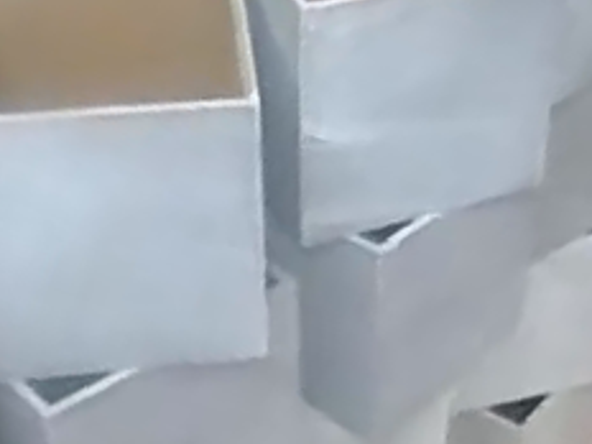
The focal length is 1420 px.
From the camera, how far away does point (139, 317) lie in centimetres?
49.1

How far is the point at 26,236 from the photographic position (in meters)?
0.468

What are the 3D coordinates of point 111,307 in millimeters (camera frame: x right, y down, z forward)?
(-62, 29, 486)

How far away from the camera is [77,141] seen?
455 millimetres

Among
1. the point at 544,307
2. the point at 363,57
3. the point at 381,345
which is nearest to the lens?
the point at 363,57

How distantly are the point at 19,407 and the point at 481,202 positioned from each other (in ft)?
0.668

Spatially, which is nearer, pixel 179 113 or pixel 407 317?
pixel 179 113

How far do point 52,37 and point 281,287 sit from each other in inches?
5.07

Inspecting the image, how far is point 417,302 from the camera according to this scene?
1.965 ft

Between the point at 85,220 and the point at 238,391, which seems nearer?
the point at 85,220

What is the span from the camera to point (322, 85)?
526 mm

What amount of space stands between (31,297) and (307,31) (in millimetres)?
134

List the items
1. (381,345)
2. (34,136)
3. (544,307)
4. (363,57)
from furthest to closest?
(544,307), (381,345), (363,57), (34,136)

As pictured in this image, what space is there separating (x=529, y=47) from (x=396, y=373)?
0.160 metres

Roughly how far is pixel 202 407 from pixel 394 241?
101 mm

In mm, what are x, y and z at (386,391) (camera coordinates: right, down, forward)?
(40, 74, 620)

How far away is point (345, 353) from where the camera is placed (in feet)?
1.922

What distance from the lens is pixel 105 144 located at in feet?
1.495

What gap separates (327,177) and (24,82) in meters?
0.120

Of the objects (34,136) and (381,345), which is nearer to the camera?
(34,136)

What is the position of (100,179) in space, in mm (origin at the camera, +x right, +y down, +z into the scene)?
(-62, -14, 459)

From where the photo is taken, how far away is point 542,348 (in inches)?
30.44

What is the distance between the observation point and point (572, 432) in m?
0.839
